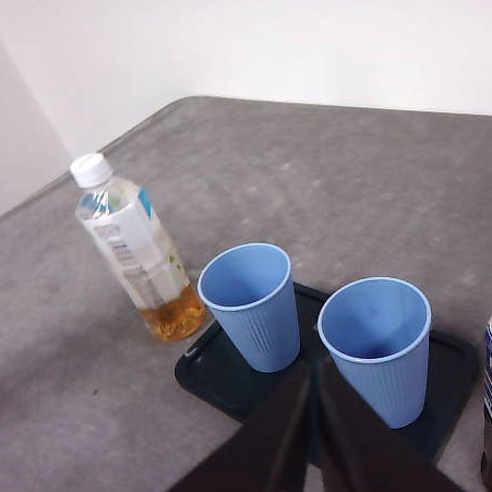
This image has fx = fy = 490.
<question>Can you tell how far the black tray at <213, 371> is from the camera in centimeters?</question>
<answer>About 49.1 centimeters.</answer>
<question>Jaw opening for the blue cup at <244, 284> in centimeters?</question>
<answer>About 7.3 centimeters.</answer>
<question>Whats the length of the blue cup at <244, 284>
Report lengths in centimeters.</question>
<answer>About 11.9 centimeters.</answer>
